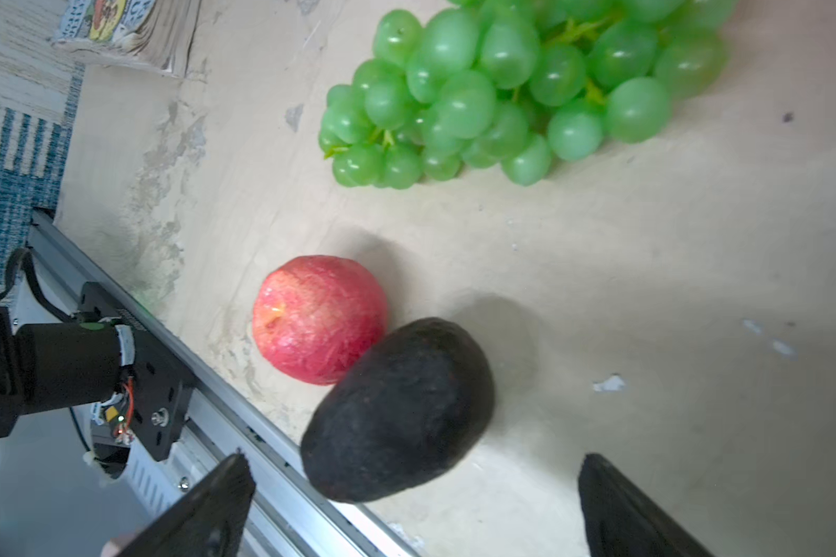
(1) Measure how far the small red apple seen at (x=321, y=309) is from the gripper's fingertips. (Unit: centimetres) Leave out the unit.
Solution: 7
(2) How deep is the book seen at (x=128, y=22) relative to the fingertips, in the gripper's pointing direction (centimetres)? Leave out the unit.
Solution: 28
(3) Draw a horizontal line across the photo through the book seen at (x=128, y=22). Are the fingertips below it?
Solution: yes
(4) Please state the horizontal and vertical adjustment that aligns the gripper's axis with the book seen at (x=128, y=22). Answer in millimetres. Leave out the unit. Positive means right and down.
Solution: (-228, -131)
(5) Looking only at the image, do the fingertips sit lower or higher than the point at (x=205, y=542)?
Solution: higher
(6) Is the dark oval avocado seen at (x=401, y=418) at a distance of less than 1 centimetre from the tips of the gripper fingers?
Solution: no
